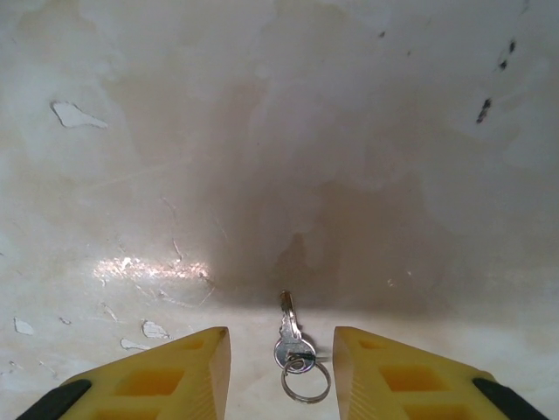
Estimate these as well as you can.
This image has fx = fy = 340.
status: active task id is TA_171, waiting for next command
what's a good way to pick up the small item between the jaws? close gently and grip it flat
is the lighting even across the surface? no, there's a bright glare and shadow
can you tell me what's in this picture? a small silver key on a ring lies on a worn, pale marbled surface between two yellow gripper jaws.
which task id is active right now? the active task id is TA_171.
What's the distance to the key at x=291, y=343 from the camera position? 11.4 centimetres.
